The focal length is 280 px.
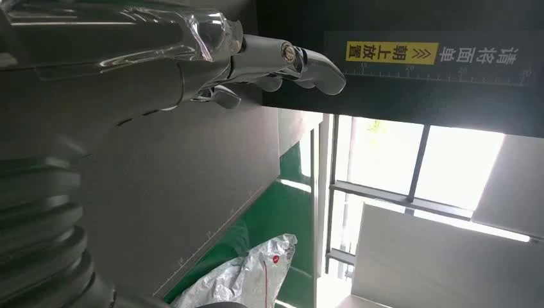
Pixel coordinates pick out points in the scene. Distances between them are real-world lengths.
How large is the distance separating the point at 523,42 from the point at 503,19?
28 mm

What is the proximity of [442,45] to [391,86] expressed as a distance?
6.5 cm

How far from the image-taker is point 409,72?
0.315 m

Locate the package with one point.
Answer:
(244, 276)

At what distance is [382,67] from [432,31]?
0.196ft

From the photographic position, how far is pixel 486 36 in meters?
0.267

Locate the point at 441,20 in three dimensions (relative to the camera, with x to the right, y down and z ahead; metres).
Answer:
(0.172, -0.140, 0.280)

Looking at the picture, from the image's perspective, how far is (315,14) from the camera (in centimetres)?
34.0

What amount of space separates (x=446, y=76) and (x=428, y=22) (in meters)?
0.060

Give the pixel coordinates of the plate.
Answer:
[187, 174]

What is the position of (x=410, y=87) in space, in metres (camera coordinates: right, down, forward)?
(0.160, -0.081, 0.320)

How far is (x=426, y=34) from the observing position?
29.1 cm

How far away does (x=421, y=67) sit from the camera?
306mm

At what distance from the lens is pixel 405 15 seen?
0.963ft

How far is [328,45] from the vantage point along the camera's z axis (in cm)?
34.9

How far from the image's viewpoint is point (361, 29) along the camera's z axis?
1.053ft
